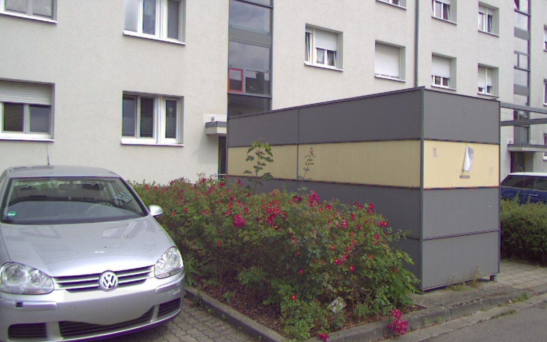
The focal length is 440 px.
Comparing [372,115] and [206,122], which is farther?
[206,122]

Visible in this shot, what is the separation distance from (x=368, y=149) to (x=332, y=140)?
26.9 inches

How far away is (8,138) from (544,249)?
10.7 m

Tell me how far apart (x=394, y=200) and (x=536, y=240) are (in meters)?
3.30

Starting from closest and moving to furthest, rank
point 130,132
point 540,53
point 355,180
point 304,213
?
point 304,213
point 355,180
point 130,132
point 540,53

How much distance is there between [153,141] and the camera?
11.7 metres

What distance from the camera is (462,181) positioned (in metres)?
5.55

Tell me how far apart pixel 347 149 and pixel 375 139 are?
0.52 m

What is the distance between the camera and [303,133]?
6.68 m

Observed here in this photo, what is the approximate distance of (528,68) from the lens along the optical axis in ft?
77.1

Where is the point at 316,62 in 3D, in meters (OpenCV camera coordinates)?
(1.49, -3.61, 15.21)

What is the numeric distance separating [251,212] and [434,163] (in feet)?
7.23

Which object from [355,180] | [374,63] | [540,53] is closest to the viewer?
[355,180]

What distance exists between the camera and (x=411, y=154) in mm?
5125

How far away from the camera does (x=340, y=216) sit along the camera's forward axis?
4545 millimetres

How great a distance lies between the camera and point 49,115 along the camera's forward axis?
1038cm

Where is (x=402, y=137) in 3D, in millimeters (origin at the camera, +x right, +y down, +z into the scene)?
(1502, -378, 5206)

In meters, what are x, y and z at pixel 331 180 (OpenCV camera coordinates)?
(0.81, 0.12, 6.18)

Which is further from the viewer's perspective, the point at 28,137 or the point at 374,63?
the point at 374,63

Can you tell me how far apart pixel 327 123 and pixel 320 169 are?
64 cm

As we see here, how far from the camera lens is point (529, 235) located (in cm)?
719

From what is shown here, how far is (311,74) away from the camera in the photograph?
587 inches

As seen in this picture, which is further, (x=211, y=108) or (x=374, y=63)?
(x=374, y=63)
